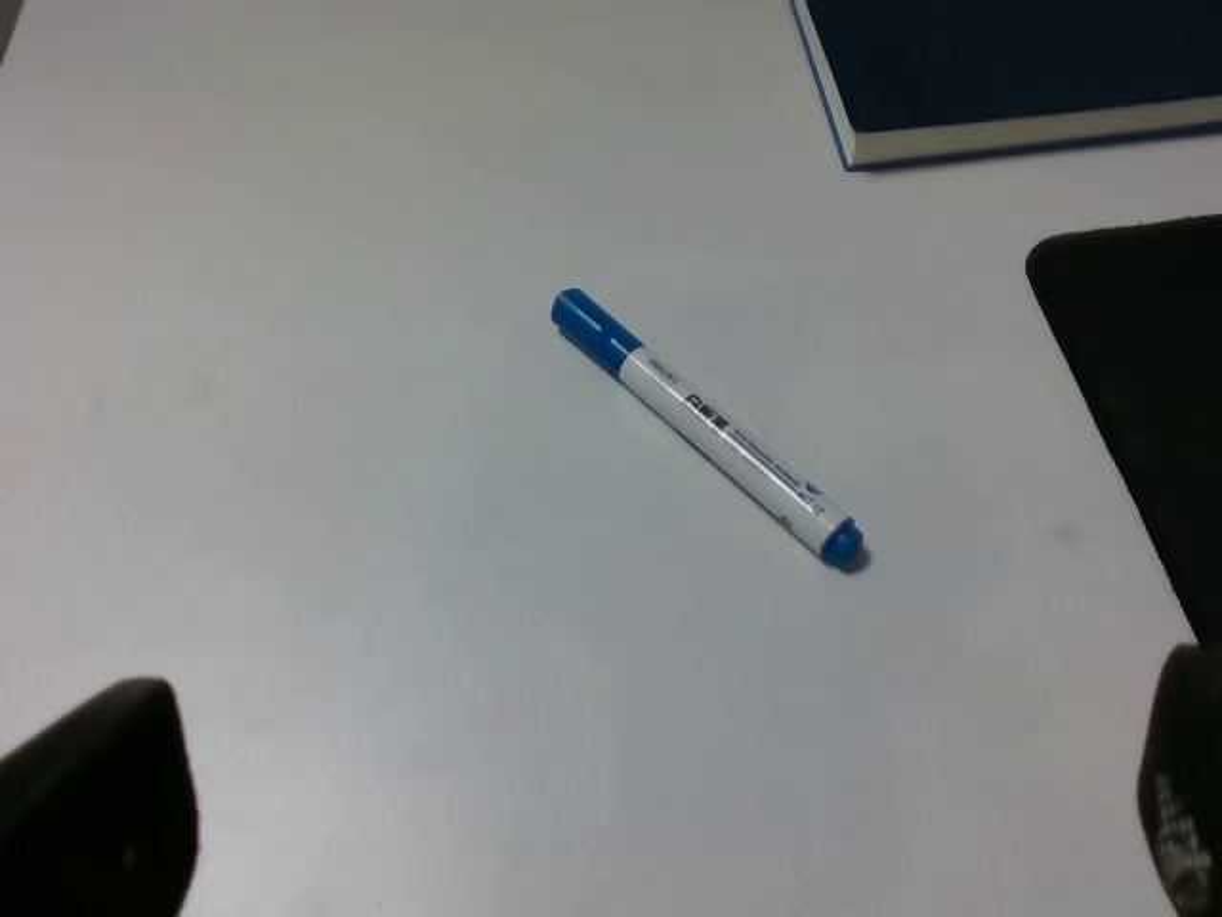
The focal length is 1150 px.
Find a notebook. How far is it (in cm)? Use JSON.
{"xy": [1012, 79], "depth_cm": 47.9}
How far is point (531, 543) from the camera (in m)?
0.375
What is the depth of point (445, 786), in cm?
33.3
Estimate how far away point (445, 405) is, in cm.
40.3
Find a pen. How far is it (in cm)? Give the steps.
Pixel: (711, 430)
Opposite edges: (557, 296), (859, 559)
Apparent size = √((859 - 557)² + (559 - 296)²) = 400 px
Actual size ≈ 14.0 cm
Distance from the camera = focal length · actual size / apparent size = 1150 · 14.0 / 400 = 40.2 cm
